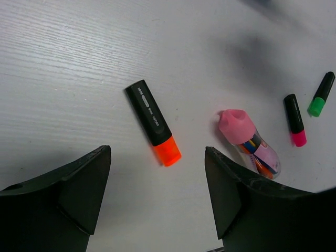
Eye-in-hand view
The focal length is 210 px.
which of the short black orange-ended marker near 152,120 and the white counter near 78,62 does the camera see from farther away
The short black orange-ended marker.

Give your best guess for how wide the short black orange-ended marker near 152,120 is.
Around 26 millimetres.

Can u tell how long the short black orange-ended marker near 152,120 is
Around 105 millimetres.

